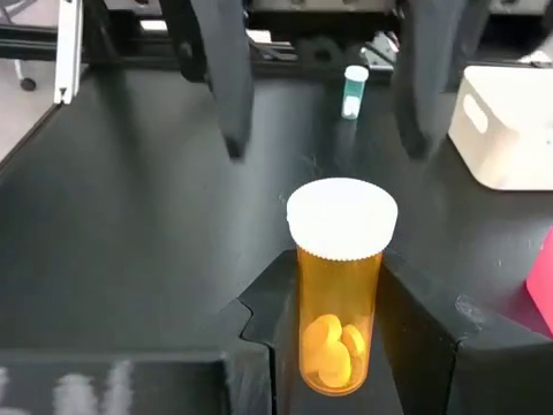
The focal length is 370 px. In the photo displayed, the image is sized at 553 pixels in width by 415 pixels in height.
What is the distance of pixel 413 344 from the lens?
7.4 centimetres

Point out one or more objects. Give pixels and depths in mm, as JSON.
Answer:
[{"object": "amber medicine bottle", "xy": [338, 306], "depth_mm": 91}]

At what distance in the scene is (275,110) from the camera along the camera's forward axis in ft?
1.620

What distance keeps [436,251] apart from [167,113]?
35.6 centimetres

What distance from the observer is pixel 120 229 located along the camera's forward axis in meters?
0.349

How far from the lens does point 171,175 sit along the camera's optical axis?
40.1 centimetres

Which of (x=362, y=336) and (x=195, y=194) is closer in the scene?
(x=362, y=336)

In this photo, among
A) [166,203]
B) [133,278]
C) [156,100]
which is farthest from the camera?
[156,100]

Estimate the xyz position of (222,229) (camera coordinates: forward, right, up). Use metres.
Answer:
(0.350, -0.048, -0.020)

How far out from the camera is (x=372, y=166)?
418mm

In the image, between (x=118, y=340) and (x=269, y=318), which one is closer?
(x=269, y=318)

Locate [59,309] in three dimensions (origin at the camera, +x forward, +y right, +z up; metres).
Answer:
(0.294, -0.162, -0.076)

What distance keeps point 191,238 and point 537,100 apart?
43.6 cm

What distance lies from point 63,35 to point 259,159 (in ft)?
1.046

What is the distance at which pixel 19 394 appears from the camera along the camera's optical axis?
0.118 feet

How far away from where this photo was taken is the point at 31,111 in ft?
6.795

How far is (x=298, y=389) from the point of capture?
25.1 cm

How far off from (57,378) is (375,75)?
587mm
